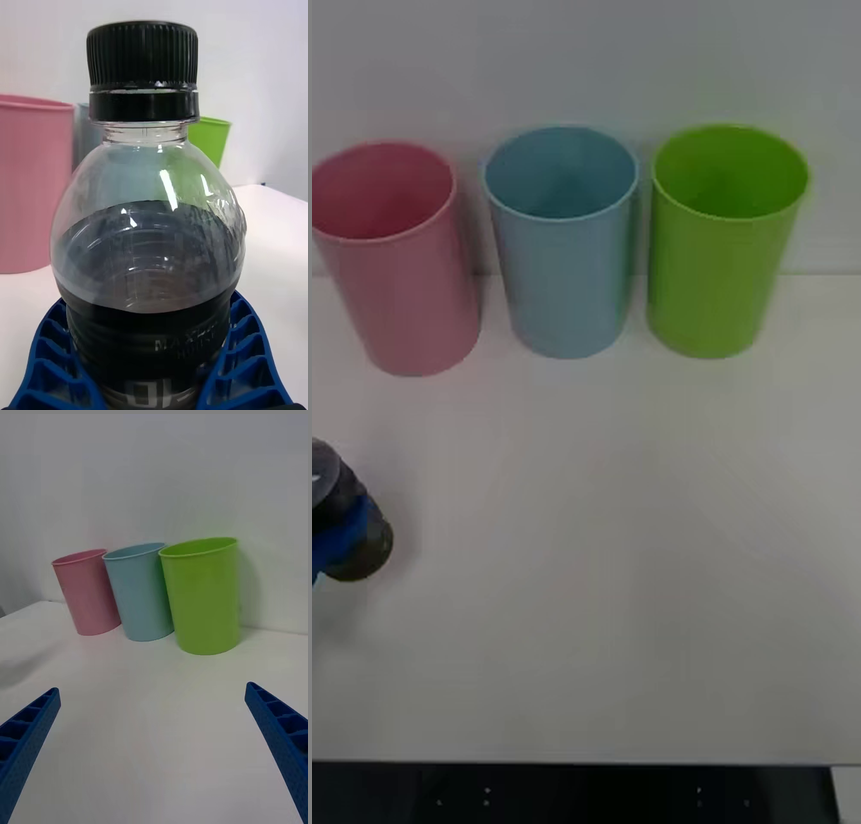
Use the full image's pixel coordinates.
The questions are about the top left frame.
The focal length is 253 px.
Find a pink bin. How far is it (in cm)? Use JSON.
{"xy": [29, 183], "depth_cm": 30.3}
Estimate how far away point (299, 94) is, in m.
0.85
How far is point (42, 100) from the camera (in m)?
0.39
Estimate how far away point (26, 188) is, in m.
0.30
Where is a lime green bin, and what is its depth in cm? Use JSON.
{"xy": [212, 138], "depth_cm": 49.9}
